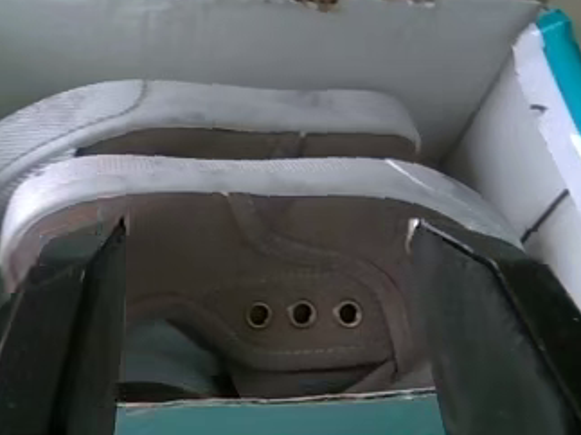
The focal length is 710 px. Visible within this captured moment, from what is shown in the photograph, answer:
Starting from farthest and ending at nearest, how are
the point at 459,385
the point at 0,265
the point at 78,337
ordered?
the point at 0,265, the point at 459,385, the point at 78,337

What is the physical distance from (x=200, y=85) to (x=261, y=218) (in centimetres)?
4.6

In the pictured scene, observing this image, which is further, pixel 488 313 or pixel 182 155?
pixel 182 155

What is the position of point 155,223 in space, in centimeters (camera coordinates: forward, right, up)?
(17.1, -3.3, -0.2)

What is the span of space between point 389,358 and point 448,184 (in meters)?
0.048

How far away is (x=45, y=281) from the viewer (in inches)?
2.90

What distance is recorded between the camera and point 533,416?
0.232 feet

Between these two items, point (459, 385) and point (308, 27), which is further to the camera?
point (308, 27)

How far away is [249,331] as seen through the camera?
186 mm

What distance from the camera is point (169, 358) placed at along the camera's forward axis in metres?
0.182

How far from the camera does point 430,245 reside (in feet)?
0.324

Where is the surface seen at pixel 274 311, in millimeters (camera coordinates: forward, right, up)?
(187, -5, -25)

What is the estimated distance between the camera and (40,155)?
17.7 centimetres

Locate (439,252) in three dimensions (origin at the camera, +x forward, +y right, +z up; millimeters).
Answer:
(95, 19, -5)

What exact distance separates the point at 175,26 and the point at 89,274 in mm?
131

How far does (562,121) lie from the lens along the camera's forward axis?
0.632 feet

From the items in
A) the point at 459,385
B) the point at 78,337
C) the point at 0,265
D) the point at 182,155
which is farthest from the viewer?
the point at 182,155

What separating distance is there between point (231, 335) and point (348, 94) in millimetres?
76

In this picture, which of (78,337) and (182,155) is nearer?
(78,337)

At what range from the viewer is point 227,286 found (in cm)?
18.6

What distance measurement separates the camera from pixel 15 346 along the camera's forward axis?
0.066 metres

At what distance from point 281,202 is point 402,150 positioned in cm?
5.0

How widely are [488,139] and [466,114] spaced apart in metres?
0.012
